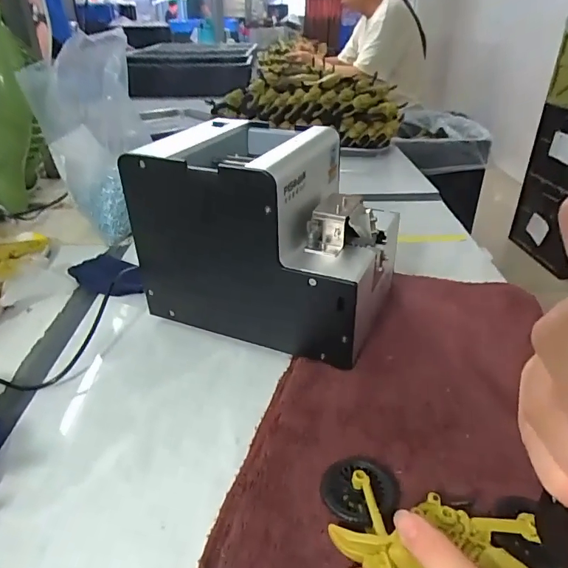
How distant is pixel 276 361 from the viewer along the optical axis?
1.111ft

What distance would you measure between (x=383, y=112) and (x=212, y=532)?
0.71m

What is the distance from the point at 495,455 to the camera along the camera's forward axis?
0.26 metres

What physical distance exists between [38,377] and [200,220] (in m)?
0.17

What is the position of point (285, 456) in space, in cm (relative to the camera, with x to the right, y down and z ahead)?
(0.1, 10.0, 25.9)

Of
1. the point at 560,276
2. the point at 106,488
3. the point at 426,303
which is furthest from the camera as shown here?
the point at 560,276

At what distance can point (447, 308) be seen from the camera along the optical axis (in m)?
0.38

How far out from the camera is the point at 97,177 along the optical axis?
0.54 meters

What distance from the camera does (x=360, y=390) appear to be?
11.96 inches

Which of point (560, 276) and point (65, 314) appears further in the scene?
point (560, 276)

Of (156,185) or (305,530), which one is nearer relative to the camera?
(305,530)

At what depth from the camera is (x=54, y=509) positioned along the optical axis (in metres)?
0.25

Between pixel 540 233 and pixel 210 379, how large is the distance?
204.0 centimetres

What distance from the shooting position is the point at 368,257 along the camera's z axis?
31.8 centimetres

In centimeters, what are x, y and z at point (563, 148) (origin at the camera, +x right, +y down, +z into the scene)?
(109.6, -53.1, 175.8)

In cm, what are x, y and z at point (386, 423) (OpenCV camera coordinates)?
(6.5, 8.8, 28.3)

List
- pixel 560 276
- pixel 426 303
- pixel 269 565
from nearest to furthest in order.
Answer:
pixel 269 565 < pixel 426 303 < pixel 560 276

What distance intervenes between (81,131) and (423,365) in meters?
0.47

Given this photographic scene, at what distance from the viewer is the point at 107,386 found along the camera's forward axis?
328mm

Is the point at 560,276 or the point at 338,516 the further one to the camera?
the point at 560,276

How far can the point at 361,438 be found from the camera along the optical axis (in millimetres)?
274

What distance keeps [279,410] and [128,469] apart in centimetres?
9.7

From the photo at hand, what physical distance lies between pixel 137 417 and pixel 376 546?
0.18m
